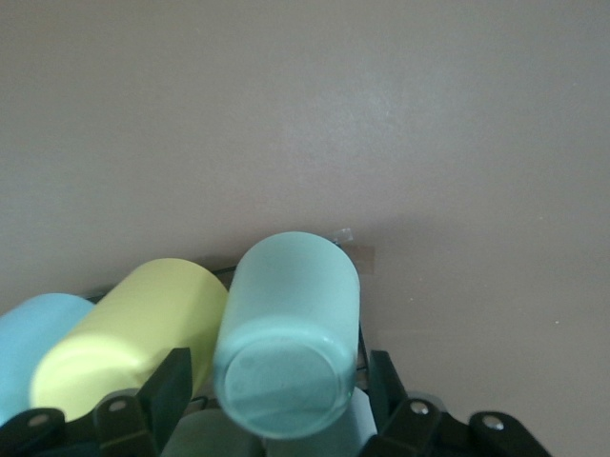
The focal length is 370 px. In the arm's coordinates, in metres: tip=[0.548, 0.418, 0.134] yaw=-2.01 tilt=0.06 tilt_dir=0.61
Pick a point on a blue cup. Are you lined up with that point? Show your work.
Blue cup: pixel (37, 328)
Spot straight below the gripper: (283, 364)
Offset right in the picture ≈ -0.127 m
Offset up in the picture ≈ 0.009 m
Picture right, in the arm's axes = (cos(yaw), sin(yaw)) = (cos(-2.01), sin(-2.01)) = (-0.425, -0.905)
Picture up, in the arm's axes = (-sin(yaw), cos(yaw)) = (0.905, -0.425)
Move = offset right · picture right + offset up · picture up = -0.127 · (-0.425, -0.905) + 0.009 · (0.905, -0.425) = (0.062, 0.111) m
New position = tip + move = (0.548, 0.418) + (0.062, 0.111) = (0.610, 0.529) m
Length of the move = √(0.062² + 0.111²) = 0.127 m
Lined up (within 0.02 m)? 0.127 ≥ 0.02, so no
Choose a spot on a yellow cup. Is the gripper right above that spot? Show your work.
Yellow cup: pixel (132, 332)
Spot straight below the gripper: (283, 364)
Offset right in the picture ≈ -0.058 m
Offset up in the picture ≈ 0.020 m
Picture right, in the arm's axes = (cos(yaw), sin(yaw)) = (cos(-2.01), sin(-2.01)) = (-0.425, -0.905)
Picture up, in the arm's axes = (-sin(yaw), cos(yaw)) = (0.905, -0.425)
Move = offset right · picture right + offset up · picture up = -0.058 · (-0.425, -0.905) + 0.020 · (0.905, -0.425) = (0.043, 0.044) m
New position = tip + move = (0.548, 0.418) + (0.043, 0.044) = (0.591, 0.462) m
Length of the move = √(0.043² + 0.044²) = 0.062 m
Lined up (within 0.02 m)? 0.062 ≥ 0.02, so no
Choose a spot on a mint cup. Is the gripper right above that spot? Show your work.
Mint cup: pixel (292, 314)
Spot straight below the gripper: (283, 364)
Offset right in the picture ≈ 0.006 m
Offset up in the picture ≈ 0.029 m
Picture right, in the arm's axes = (cos(yaw), sin(yaw)) = (cos(-2.01), sin(-2.01)) = (-0.425, -0.905)
Picture up, in the arm's axes = (-sin(yaw), cos(yaw)) = (0.905, -0.425)
Move = offset right · picture right + offset up · picture up = 0.006 · (-0.425, -0.905) + 0.029 · (0.905, -0.425) = (0.024, -0.018) m
New position = tip + move = (0.548, 0.418) + (0.024, -0.018) = (0.572, 0.400) m
Length of the move = √(0.024² + (-0.018)²) = 0.030 m
Lined up (within 0.02 m)? 0.030 ≥ 0.02, so no
